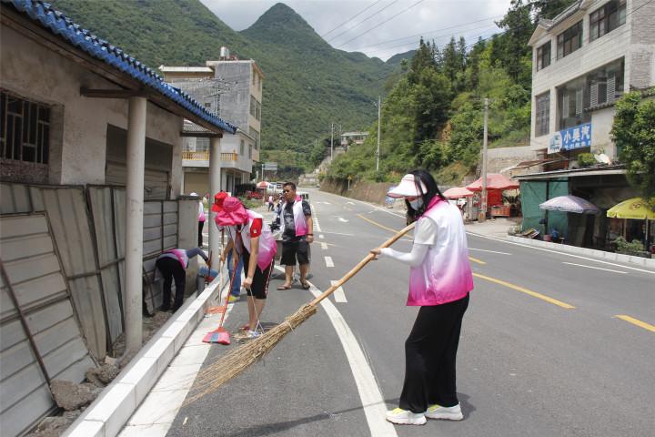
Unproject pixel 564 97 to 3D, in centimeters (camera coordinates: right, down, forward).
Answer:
(1354, -689, 2809)

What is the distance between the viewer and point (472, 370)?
190 inches

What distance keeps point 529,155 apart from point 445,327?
1350 inches

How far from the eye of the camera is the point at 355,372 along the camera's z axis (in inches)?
185

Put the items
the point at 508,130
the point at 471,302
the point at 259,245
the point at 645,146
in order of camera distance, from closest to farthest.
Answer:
the point at 259,245, the point at 471,302, the point at 645,146, the point at 508,130

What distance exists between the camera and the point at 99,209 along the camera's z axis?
6.02 meters

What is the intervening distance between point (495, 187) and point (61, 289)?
1119 inches

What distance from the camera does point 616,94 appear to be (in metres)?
22.6

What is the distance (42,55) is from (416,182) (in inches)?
159

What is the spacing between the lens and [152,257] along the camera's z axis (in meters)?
8.31

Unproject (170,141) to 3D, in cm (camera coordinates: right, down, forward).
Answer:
(-305, -149, 955)

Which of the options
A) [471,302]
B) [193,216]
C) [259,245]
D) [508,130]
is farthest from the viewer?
[508,130]

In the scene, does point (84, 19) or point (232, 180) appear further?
point (84, 19)

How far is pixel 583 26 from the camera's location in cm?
2553

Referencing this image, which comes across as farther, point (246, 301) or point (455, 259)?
point (246, 301)

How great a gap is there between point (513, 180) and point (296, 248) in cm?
2657

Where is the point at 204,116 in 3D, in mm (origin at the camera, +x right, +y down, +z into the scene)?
(-2055, -1706, 8195)

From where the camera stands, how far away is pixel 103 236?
6031mm

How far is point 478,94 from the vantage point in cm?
5053

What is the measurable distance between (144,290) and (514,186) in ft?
89.7

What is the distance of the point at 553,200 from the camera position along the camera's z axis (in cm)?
1958

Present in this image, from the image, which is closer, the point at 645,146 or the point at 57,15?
the point at 57,15

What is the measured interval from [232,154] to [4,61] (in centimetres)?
3734
